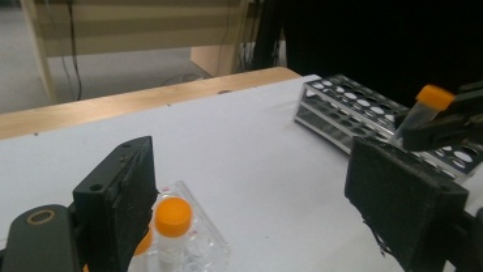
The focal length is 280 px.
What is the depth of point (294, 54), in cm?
153.3
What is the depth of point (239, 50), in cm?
186.0
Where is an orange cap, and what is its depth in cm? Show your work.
Pixel: (174, 212)
Opposite edges: (173, 198), (173, 237)
Span in the image = 237 - 198 = 39 px
Actual span ~ 2.2 cm
Distance = focal length * actual span / span in the image = 280 * 2.2 / 39 = 15.8 cm
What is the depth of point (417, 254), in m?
0.071
